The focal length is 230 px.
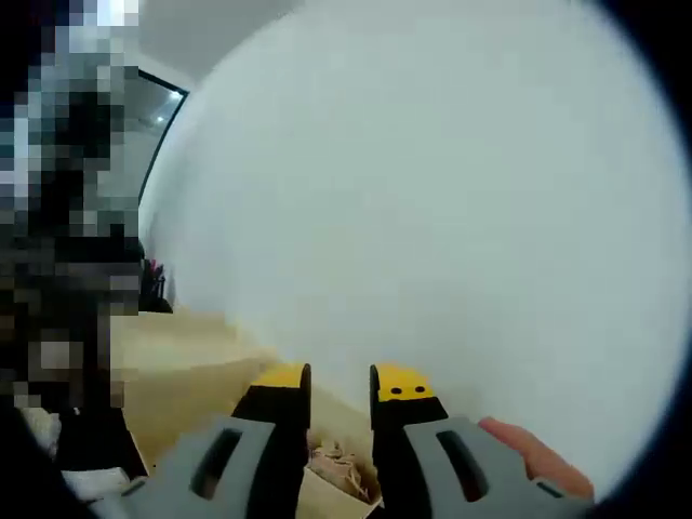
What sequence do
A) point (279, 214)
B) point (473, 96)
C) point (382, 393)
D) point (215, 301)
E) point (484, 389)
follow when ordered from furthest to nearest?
point (215, 301) → point (279, 214) → point (473, 96) → point (484, 389) → point (382, 393)

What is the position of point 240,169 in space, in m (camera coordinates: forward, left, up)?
(0.405, 0.208, 0.180)

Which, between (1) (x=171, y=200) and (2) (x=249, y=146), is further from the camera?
(1) (x=171, y=200)

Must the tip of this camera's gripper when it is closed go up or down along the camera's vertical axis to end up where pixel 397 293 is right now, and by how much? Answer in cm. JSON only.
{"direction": "up", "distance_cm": 2.2}

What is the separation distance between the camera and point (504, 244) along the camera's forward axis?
6.36 inches

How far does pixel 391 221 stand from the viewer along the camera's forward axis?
0.727 ft

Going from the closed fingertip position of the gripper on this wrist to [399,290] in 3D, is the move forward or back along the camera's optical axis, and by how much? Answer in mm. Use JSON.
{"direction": "forward", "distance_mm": 81}

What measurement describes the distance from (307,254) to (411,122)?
0.662 ft

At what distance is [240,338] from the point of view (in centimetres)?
30.7

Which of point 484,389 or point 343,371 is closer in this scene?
point 484,389

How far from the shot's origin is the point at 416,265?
7.99 inches

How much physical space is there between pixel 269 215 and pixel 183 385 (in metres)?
0.260

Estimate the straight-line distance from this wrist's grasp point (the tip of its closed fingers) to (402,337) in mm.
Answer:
87

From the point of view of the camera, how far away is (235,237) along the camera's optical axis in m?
0.371

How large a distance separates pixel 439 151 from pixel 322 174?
14.8cm

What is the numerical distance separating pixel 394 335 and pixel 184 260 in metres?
0.576

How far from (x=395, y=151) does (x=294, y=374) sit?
0.765 feet

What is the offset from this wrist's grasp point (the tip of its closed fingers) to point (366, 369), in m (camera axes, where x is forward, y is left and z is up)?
(0.086, -0.012, -0.058)

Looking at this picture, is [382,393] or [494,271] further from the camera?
[494,271]

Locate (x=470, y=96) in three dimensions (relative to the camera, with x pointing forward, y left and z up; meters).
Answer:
(0.185, -0.148, 0.187)

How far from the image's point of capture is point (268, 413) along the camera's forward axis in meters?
0.059

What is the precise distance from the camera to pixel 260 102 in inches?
17.16

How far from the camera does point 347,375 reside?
0.732 feet

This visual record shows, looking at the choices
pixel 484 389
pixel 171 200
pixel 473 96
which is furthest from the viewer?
pixel 171 200

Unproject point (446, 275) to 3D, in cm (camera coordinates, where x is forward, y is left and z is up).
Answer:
(18.7, -9.0, -1.5)

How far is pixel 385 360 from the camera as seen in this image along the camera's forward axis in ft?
0.672

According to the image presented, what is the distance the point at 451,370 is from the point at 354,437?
0.398ft
